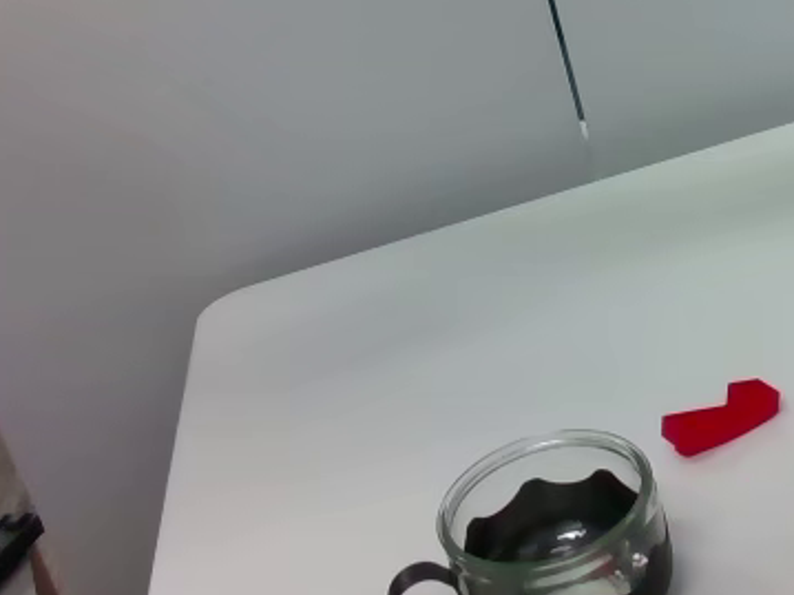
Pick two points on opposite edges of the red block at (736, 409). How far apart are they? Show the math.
Physical size: about 5.1 cm
Edge pixels: (668, 443), (777, 390)
Apparent size = sqrt((777 - 668)^2 + (443 - 390)^2) = 121 px
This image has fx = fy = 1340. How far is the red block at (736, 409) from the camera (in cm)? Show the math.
Depth = focal length * physical size / apparent size = 1340 * 5.1 / 121 = 56.5 cm
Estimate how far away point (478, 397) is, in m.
0.609
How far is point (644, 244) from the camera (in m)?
0.711
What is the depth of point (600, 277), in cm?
68.8
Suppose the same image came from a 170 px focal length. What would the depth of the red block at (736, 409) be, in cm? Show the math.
Depth = focal length * physical size / apparent size = 170 * 5.1 / 121 = 7.2 cm
